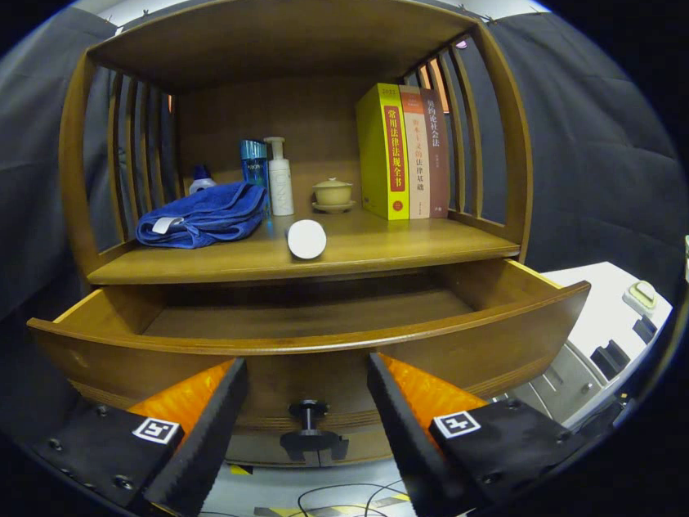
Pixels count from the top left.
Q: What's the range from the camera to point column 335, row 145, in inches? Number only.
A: 21.9
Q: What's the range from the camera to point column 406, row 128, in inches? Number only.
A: 15.9
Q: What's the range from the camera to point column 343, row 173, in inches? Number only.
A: 23.0
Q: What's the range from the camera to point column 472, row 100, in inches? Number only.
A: 12.8
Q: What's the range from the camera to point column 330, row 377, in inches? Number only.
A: 6.5
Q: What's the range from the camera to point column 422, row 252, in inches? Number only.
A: 11.3
